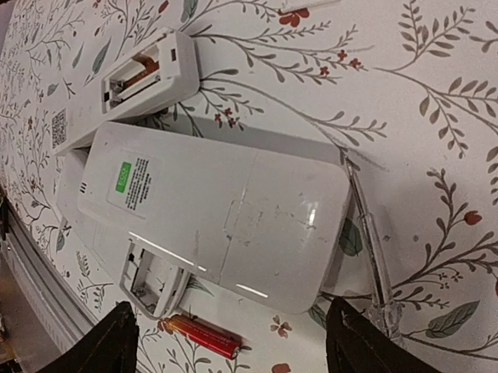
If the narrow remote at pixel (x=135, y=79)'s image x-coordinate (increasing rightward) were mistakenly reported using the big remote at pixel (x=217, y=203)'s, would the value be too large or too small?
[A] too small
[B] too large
[B] too large
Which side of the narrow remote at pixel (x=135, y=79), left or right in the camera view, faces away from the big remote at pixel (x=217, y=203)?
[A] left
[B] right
[A] left
